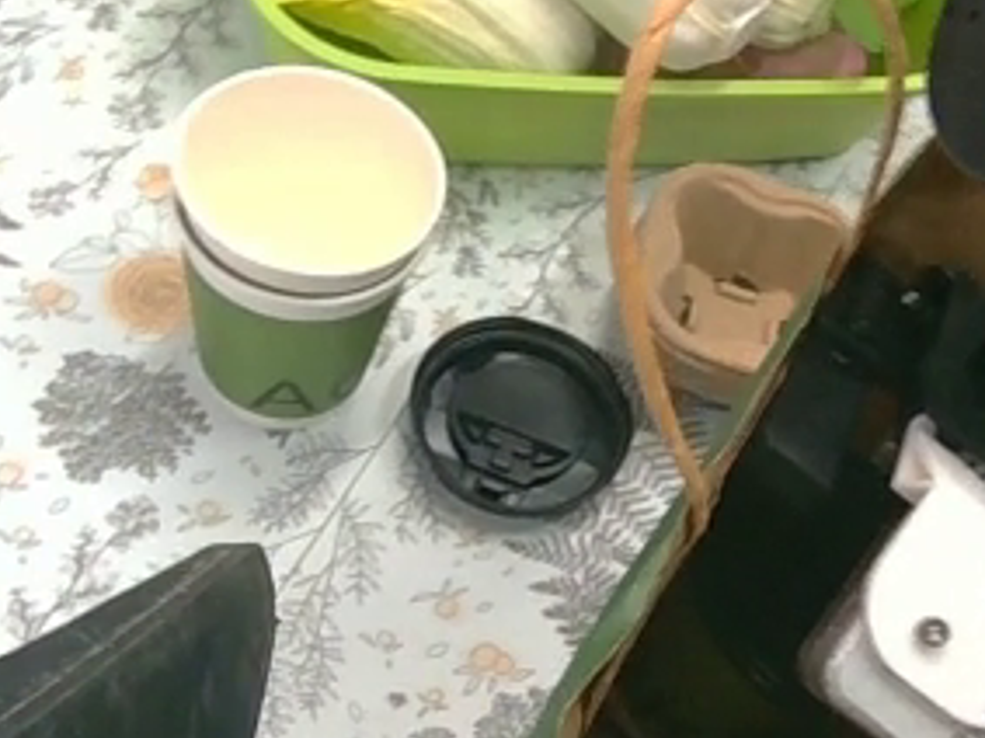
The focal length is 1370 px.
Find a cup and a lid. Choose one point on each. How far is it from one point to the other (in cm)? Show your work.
Cup: pixel (308, 175), depth: about 45.4 cm
Lid: pixel (523, 422), depth: about 56.8 cm
Gap across the image: about 10.3 cm
Depth gap = 56.8 - 45.4 = 11.4 cm
Total distance = sqrt(gap across the image^2 + depth gap^2) = sqrt(10.3^2 + 11.4^2) = 15.4 cm
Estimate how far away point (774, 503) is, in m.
0.305
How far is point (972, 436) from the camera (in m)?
0.288
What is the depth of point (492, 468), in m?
0.552
